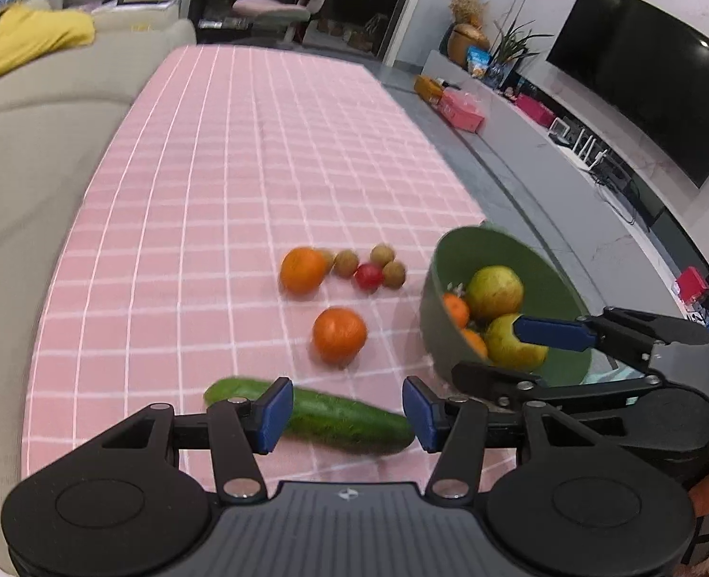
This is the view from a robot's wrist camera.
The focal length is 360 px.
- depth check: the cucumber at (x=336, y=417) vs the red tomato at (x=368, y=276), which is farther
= red tomato
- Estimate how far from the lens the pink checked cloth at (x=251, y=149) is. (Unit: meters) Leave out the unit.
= 0.48
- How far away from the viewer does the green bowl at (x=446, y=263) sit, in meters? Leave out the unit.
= 0.36
